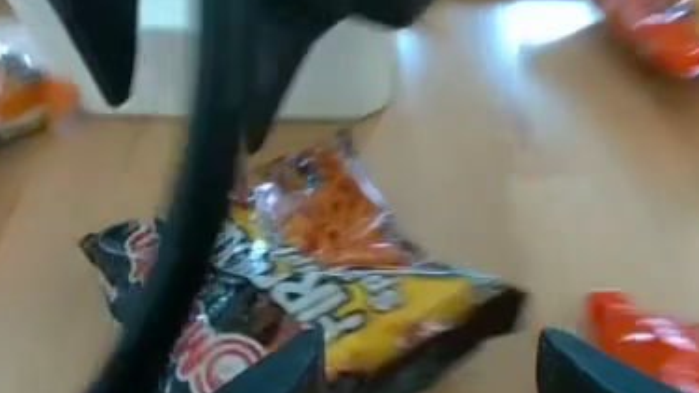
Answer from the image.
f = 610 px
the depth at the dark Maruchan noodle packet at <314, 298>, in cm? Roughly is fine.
19 cm.
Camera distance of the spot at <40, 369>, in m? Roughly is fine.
0.23 m.
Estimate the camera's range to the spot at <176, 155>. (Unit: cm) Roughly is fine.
31 cm.
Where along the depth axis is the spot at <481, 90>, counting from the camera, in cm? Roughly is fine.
34 cm.
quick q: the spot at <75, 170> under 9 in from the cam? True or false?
False.
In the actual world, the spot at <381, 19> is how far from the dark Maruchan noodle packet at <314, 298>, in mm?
85 mm.
